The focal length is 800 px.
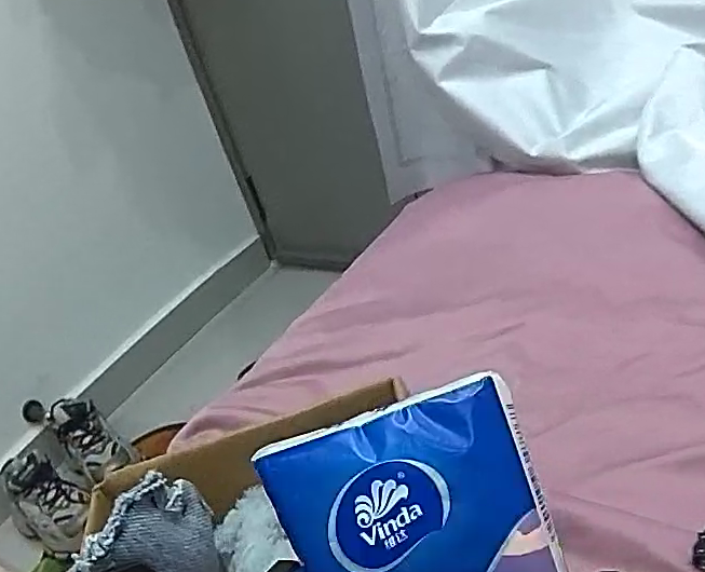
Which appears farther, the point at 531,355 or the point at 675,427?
the point at 531,355

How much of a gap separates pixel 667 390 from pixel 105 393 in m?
1.26

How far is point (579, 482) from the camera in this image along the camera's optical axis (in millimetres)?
365

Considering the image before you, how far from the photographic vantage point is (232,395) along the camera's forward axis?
52.9cm

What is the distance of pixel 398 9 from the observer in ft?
2.31

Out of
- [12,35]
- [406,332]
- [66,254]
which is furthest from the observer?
[66,254]

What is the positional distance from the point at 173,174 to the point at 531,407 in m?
1.29

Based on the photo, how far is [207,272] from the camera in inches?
66.48

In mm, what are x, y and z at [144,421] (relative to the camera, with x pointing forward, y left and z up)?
(1426, 384, -238)

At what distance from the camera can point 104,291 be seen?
1.50m

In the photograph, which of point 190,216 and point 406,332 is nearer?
point 406,332

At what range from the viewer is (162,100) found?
1562 mm

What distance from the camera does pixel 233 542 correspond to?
0.33 meters

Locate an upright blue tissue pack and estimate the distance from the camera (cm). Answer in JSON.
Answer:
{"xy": [438, 553], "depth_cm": 12.8}

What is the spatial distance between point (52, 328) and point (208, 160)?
0.49 m

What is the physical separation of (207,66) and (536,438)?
4.498ft

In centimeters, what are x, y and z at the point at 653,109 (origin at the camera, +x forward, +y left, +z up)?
(61.2, -23.9, 14.9)

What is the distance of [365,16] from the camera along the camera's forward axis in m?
0.83
